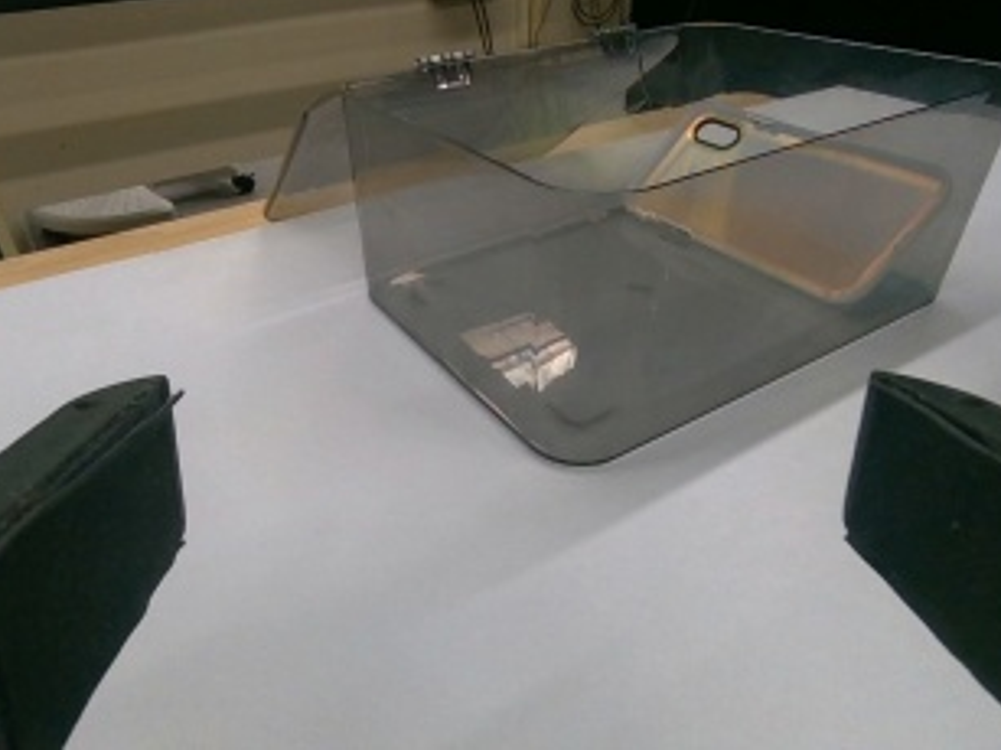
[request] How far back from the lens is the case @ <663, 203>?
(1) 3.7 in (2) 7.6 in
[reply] 2
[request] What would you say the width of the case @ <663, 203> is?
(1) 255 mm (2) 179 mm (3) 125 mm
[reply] 1
